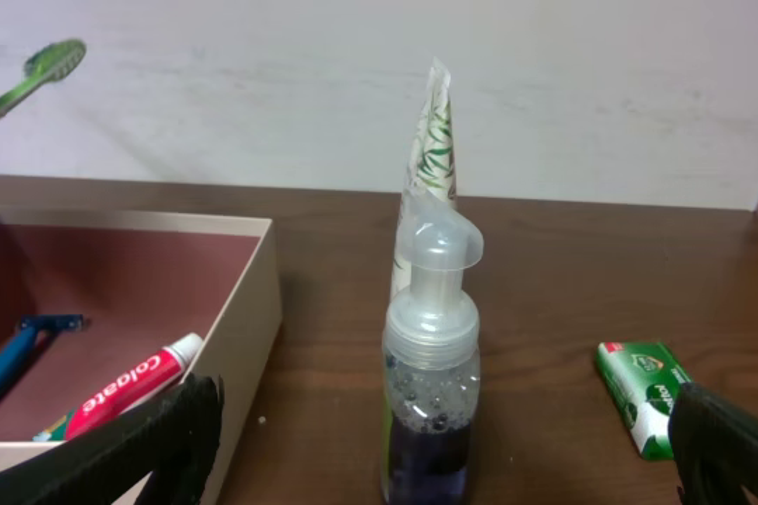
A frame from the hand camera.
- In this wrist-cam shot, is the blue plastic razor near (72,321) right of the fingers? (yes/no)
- No
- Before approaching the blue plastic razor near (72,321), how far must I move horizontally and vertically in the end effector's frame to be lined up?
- 10.9 inches left and 4.6 inches down
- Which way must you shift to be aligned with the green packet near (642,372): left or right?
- Right
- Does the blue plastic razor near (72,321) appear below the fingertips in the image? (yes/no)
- No
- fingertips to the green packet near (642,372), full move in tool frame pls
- 5.4 inches right, 5.4 inches down and 7.2 inches forward
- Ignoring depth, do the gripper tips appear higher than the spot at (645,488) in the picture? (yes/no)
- Yes
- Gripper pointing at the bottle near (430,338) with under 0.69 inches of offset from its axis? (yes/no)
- No
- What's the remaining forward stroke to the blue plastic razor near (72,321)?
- 8.2 inches
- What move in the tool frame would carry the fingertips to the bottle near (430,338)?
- 0.2 inches left, 1.5 inches down and 3.2 inches forward
